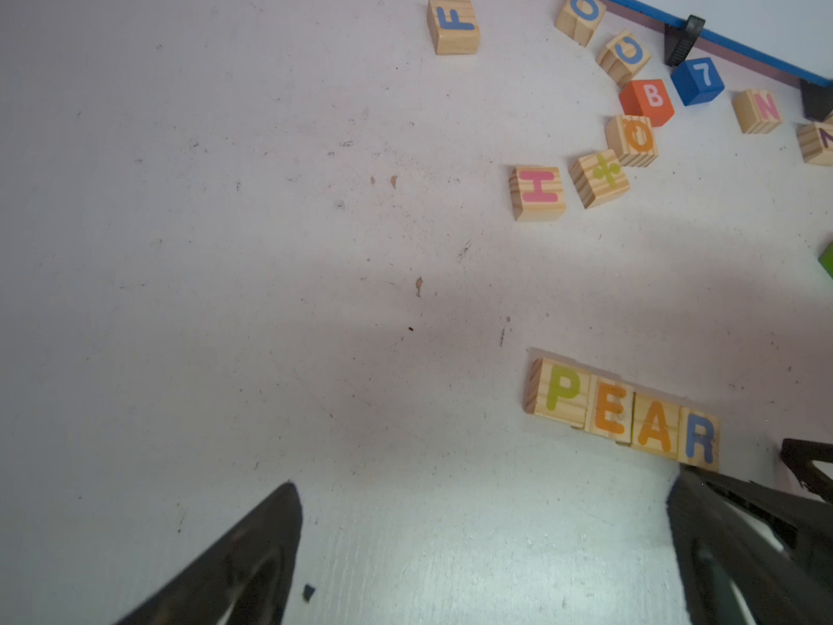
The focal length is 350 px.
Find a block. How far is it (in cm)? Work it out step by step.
Location: (453, 25)
Edges: (428, 26), (478, 26)
Size in the image = 478 - 428 = 50 px
Real size ≈ 3.3 cm
Depth = focal length · real size / size in the image = 350 · 3.3 / 50 = 23.1 cm
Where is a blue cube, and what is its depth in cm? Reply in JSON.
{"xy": [698, 84], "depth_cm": 27.8}
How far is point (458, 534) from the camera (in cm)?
17.8
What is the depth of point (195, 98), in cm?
19.8
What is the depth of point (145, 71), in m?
0.20
